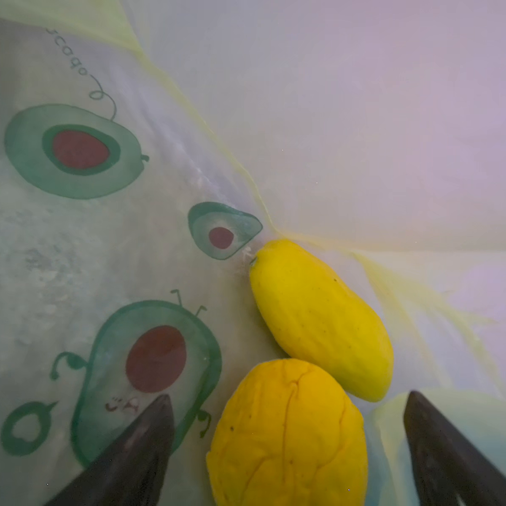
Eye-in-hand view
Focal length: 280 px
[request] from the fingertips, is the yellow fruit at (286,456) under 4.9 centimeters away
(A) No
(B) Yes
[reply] B
